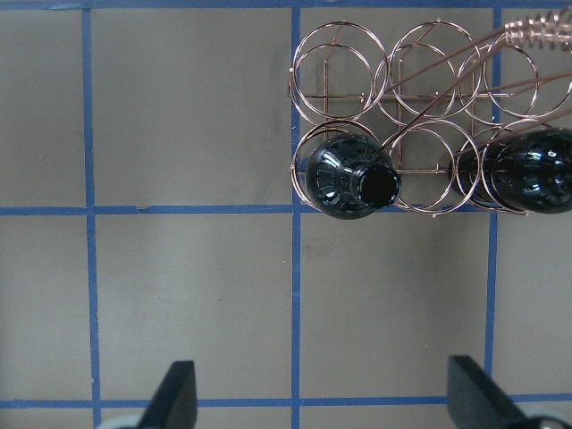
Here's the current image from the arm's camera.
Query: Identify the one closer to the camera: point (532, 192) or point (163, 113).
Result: point (532, 192)
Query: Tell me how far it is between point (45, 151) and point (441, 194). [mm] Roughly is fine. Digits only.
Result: 473
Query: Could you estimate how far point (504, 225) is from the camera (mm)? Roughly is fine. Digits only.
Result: 498
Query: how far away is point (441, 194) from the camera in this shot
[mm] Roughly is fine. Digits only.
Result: 495
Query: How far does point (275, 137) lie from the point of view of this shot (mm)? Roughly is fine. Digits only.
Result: 488
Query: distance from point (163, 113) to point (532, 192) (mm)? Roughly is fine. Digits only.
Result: 389
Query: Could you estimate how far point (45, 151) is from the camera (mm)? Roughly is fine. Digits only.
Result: 484
